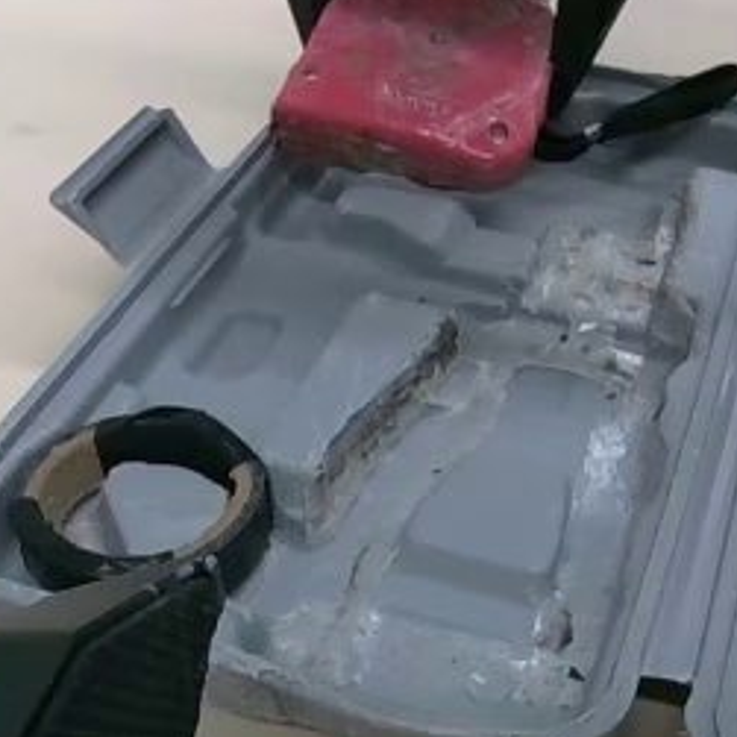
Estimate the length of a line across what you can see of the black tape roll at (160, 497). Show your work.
Physical size ≈ 4.1 cm
Opposite edges: (19, 497), (268, 497)
Size in pixels = 268 − 19 = 249 px
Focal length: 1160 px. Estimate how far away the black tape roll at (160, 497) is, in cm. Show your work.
Distance = focal length × physical size ÷ size in pixels = 1160 × 4.1 ÷ 249 = 19.1 cm
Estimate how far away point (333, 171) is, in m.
0.268
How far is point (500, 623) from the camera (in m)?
0.189
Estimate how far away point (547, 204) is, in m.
0.271
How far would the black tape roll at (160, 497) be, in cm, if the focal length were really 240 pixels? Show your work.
Distance = focal length × physical size ÷ size in pixels = 240 × 4.1 ÷ 249 = 4.0 cm
